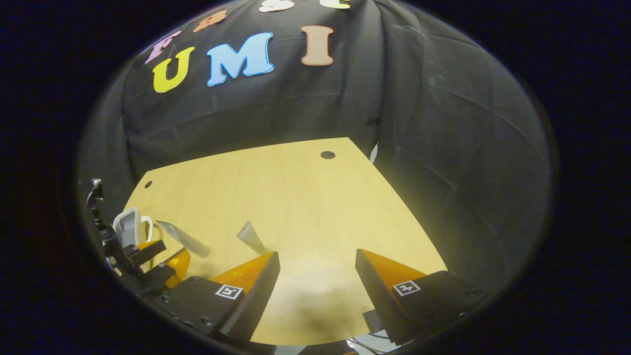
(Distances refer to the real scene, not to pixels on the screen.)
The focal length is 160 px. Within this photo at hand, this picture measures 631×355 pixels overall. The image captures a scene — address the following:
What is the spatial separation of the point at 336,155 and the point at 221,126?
60.5 centimetres

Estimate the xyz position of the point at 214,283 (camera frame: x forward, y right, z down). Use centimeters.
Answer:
(6.8, -6.8, 7.8)

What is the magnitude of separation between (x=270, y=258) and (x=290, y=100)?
0.735 metres

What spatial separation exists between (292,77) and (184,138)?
2.312 ft

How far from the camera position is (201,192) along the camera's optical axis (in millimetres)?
433

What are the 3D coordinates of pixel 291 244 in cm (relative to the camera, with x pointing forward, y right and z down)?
(32.1, -5.4, 15.7)

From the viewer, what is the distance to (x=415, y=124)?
583mm

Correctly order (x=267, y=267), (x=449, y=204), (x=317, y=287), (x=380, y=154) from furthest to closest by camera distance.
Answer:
(x=380, y=154)
(x=449, y=204)
(x=317, y=287)
(x=267, y=267)

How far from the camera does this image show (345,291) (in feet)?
0.766

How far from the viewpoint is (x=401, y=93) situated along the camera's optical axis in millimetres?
579

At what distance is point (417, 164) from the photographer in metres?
0.639

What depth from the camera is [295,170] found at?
527 millimetres

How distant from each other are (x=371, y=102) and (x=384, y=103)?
0.247ft

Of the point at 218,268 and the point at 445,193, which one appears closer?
the point at 218,268

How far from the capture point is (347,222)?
367 millimetres

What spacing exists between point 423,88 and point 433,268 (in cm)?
76.3

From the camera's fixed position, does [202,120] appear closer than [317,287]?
No

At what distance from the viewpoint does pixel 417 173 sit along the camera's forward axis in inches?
25.60

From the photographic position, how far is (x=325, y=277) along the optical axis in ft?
0.854

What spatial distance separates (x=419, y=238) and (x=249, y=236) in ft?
1.291

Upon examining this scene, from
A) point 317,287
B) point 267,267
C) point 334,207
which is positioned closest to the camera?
point 267,267

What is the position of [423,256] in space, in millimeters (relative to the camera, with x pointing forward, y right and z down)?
(275, 259, 205)

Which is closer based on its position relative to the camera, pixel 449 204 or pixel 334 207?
pixel 334 207
